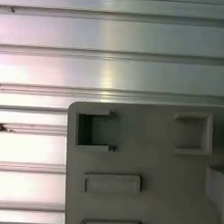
The camera is separated from point <216, 96> by 358 mm.
The depth of the grey tray at <155, 155> is 355 mm.
Taking depth into account, the grey tray at <155, 155> and point <84, 1> are 171 mm apart.
Along the camera's viewing axis, point <62, 65> is 380 mm out.
The camera is separated from point <192, 214> by 347 mm.
The distance from the camera to point <167, 38> is 367 mm.
